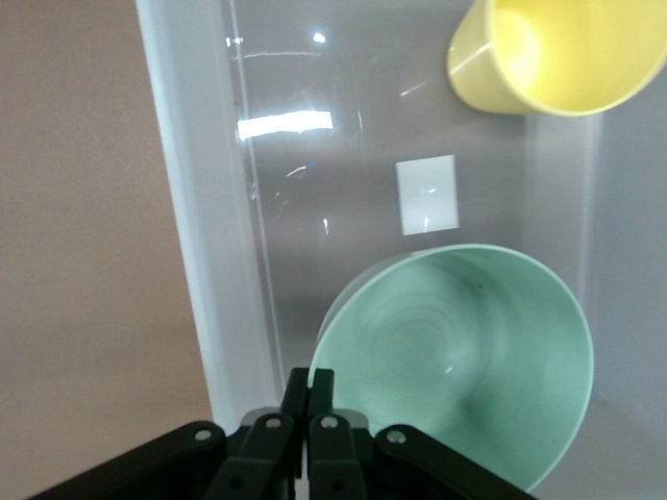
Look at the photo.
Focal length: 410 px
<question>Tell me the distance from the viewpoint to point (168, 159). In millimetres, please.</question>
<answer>157</answer>
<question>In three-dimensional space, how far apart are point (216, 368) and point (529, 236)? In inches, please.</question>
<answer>8.3</answer>
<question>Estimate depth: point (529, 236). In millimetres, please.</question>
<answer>266</answer>
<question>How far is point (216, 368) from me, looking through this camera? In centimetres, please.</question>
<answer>17.3</answer>
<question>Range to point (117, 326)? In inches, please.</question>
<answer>10.4</answer>
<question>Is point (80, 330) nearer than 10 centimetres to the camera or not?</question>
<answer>No.</answer>
